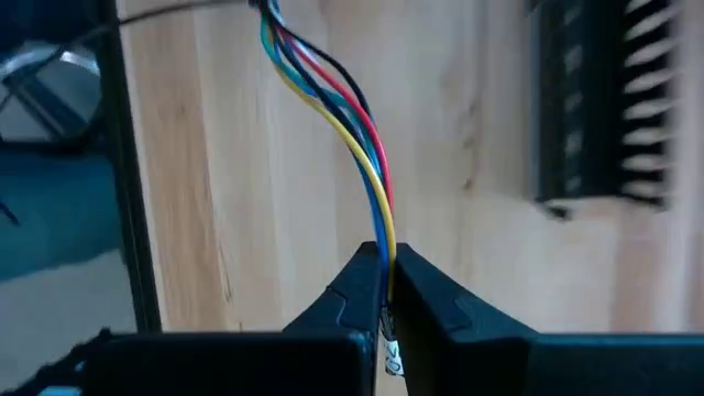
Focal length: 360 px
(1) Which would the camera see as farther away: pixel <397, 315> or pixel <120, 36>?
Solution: Pixel <120, 36>.
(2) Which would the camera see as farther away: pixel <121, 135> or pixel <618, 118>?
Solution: Pixel <121, 135>.
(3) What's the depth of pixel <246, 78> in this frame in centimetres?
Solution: 23.4 cm.
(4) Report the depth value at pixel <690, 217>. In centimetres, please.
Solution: 21.8 cm.
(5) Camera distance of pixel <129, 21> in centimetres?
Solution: 23.6 cm.
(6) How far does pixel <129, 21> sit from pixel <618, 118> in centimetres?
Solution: 31.6 cm.
